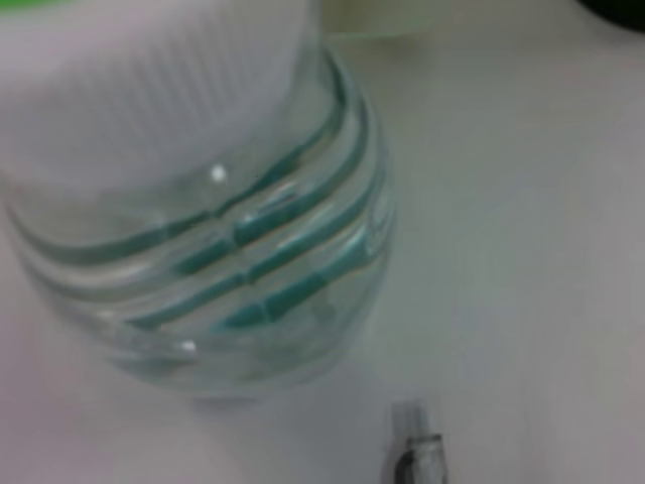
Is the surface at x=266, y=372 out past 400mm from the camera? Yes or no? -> No
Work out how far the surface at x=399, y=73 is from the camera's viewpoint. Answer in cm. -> 23.0cm
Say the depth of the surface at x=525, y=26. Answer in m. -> 0.233m
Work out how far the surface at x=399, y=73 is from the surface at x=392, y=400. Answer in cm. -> 11.9cm
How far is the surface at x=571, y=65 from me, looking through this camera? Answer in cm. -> 22.9cm
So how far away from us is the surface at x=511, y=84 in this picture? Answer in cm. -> 22.8cm
